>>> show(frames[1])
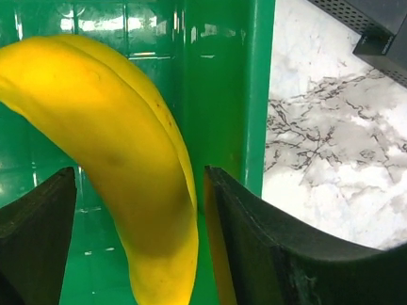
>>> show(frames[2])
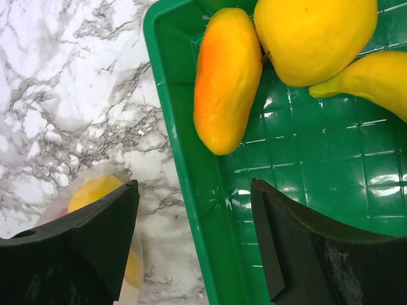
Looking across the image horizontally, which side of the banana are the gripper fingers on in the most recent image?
left

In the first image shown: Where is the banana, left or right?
left

